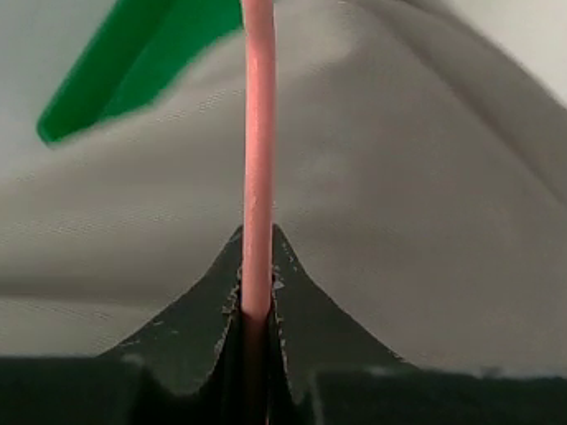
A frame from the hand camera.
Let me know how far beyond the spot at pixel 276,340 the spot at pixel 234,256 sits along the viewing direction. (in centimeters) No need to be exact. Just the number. 4
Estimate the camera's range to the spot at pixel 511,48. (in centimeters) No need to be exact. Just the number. 50
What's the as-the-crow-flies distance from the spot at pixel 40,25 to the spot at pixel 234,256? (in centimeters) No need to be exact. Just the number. 62
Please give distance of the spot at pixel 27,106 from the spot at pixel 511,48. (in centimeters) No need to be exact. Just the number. 51
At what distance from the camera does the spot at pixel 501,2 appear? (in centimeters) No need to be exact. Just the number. 51
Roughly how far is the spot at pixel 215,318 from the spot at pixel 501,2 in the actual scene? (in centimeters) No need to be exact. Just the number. 49
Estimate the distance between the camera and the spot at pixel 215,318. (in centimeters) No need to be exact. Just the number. 9
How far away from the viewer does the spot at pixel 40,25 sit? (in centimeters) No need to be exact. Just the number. 66
